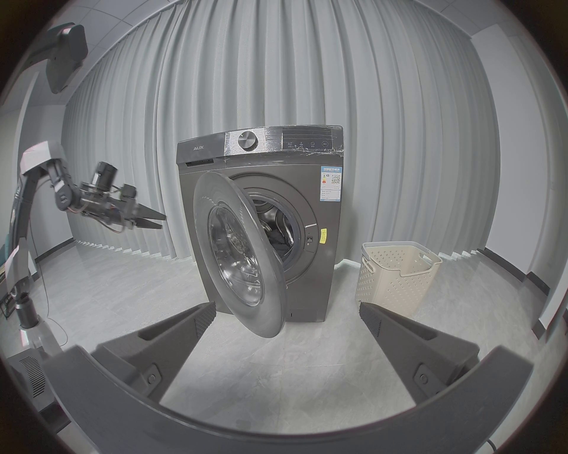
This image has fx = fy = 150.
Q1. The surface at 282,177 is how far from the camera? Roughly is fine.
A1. 47 cm

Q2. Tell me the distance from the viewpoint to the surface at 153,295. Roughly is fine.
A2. 80 cm

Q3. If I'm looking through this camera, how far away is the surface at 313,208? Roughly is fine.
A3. 49 cm

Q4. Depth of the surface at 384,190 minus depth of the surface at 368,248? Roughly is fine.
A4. 21 cm

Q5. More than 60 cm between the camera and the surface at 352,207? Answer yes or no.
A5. yes

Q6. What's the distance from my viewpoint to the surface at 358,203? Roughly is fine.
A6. 104 cm

